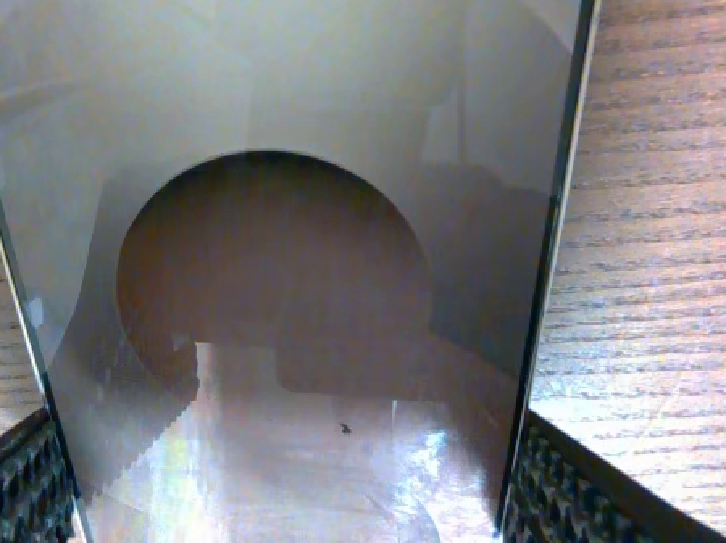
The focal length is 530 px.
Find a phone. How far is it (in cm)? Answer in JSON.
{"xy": [271, 134], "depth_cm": 6.8}
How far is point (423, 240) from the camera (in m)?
0.073
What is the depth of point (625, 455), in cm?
9.7
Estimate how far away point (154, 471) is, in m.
0.090
